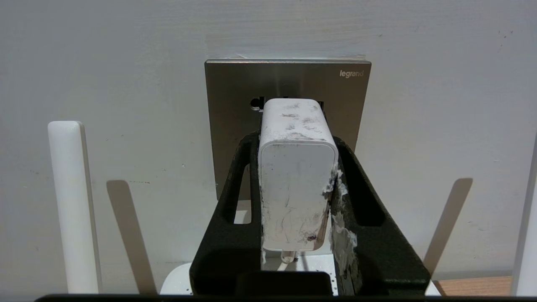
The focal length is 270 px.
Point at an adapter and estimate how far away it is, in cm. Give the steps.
Position in the image: (297, 176)
Edge pixels: (259, 180), (334, 180)
Size in the image = 334 - 259 = 75 px
Actual size ≈ 2.5 cm
Depth = focal length * actual size / size in the image = 270 * 2.5 / 75 = 9.0 cm
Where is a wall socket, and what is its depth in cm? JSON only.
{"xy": [235, 105], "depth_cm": 13.9}
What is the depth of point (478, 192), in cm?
19.4
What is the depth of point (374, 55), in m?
0.14
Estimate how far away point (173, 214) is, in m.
0.19
